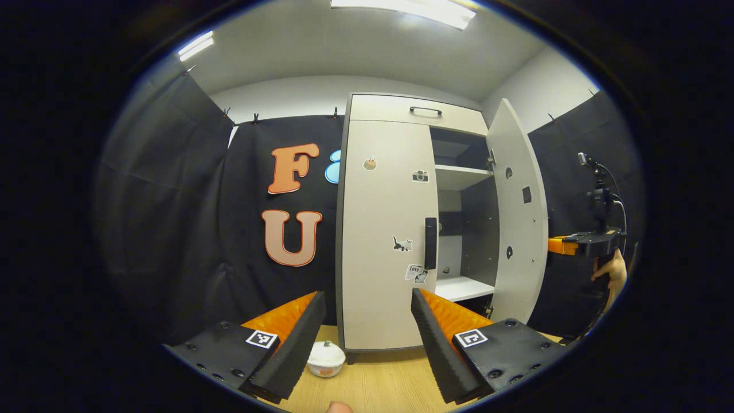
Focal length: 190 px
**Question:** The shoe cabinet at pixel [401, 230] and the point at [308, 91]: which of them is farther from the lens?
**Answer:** point at [308, 91]

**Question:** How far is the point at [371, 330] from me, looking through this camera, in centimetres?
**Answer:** 42.3

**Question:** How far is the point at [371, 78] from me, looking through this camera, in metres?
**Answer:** 1.677

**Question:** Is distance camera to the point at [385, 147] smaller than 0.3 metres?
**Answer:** No.

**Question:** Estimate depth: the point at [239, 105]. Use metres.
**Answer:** 1.408

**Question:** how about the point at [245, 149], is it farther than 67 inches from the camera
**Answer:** No.

